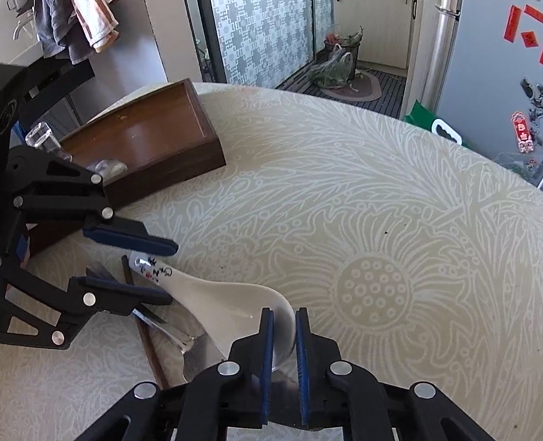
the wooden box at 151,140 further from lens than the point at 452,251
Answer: yes
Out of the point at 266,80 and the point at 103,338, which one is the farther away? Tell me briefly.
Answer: The point at 266,80, I'd say.
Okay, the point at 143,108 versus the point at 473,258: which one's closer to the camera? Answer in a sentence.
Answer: The closer one is the point at 473,258.
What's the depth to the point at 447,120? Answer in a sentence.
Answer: The point at 447,120 sits about 23.0in away.
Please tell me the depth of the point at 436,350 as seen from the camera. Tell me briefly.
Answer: Depth: 4.6in.
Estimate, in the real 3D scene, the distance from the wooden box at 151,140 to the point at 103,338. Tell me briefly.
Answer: 7.8in
